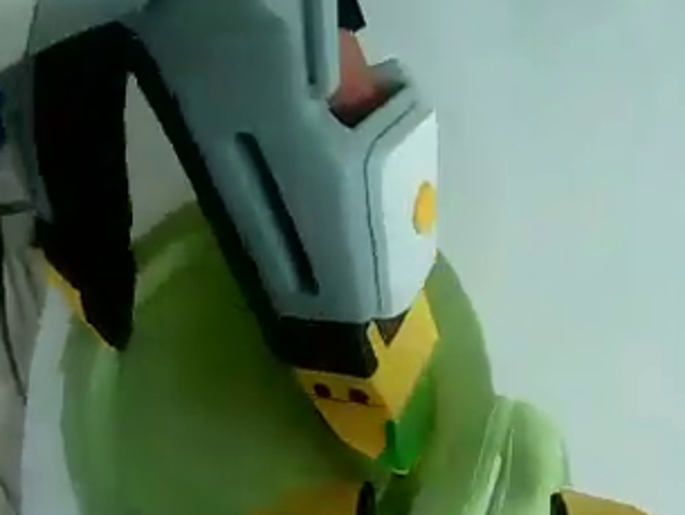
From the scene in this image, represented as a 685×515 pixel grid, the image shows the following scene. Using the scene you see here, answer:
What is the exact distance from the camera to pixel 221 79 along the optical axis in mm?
55

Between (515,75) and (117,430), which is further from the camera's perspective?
(515,75)

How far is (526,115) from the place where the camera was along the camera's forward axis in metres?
0.273

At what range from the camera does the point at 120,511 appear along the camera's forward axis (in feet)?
0.450

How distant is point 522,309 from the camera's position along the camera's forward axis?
212 millimetres

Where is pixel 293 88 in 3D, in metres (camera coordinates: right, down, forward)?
(-0.006, -0.019, 0.052)

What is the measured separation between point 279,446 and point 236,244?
88 mm

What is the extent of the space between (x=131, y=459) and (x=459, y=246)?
0.181 meters

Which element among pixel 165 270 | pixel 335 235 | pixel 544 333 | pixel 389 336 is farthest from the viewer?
pixel 544 333

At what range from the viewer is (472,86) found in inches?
11.66

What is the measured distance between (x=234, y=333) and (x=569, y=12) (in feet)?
1.161

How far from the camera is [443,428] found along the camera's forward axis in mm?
122

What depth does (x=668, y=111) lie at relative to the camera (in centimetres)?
25.0

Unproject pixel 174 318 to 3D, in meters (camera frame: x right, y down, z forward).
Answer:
(-0.064, 0.022, 0.171)

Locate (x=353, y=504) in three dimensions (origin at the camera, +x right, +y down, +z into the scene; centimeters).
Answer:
(0.0, 5.0, 8.9)

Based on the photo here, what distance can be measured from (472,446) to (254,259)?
8.0 cm

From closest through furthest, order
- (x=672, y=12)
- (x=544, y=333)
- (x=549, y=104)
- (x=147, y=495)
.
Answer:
(x=147, y=495) → (x=544, y=333) → (x=549, y=104) → (x=672, y=12)

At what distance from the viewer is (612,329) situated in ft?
0.637

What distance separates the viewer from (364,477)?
12.7 centimetres

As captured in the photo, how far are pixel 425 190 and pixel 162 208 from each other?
275mm

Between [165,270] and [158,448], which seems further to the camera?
[165,270]

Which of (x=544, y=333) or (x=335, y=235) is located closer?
(x=335, y=235)

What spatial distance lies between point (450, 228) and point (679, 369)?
0.448 feet
